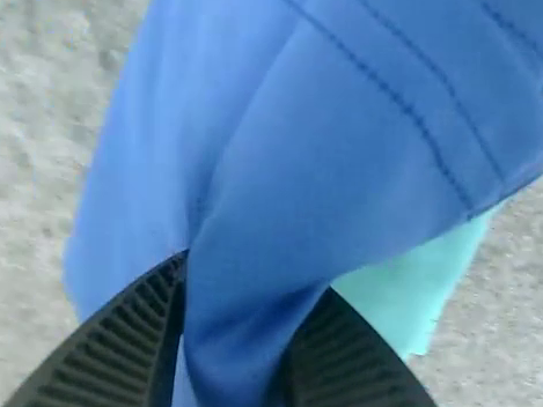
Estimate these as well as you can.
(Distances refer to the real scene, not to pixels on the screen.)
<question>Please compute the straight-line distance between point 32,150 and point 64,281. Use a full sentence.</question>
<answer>Measured point to point, point 32,150 and point 64,281 are 6.0cm apart.</answer>
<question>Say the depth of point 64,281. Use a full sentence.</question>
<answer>Point 64,281 lies at roughly 23.6cm from the camera.</answer>
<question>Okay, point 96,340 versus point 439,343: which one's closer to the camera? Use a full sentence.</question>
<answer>In the comparison between point 96,340 and point 439,343, the closer to the camera is point 96,340.</answer>
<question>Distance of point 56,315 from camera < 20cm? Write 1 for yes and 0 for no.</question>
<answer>0</answer>
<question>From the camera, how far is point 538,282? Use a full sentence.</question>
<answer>The depth of point 538,282 is 25.4cm.</answer>
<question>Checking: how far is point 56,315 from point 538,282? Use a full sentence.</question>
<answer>Taking depth into account, point 56,315 and point 538,282 are 22.8cm apart.</answer>
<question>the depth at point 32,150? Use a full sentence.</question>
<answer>As far as I can tell, point 32,150 is 21.8cm from the camera.</answer>
